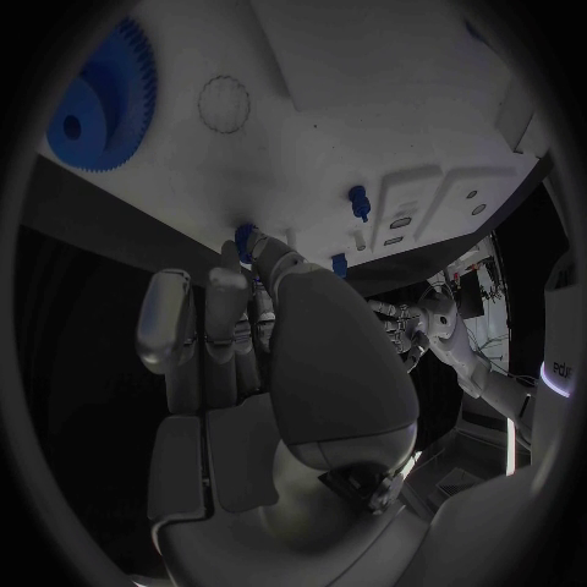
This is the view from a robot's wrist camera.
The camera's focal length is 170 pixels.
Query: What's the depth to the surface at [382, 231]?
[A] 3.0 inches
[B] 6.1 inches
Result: [B] 6.1 inches
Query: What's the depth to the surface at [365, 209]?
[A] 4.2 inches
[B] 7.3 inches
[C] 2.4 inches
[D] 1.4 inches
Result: [A] 4.2 inches
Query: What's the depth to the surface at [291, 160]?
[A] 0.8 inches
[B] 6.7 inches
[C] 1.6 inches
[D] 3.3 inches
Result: [D] 3.3 inches
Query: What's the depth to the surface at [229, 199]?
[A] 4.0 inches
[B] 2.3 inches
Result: [A] 4.0 inches
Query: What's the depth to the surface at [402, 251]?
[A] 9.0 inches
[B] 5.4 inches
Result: [A] 9.0 inches
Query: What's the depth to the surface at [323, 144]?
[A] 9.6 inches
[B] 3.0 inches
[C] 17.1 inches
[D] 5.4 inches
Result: [B] 3.0 inches
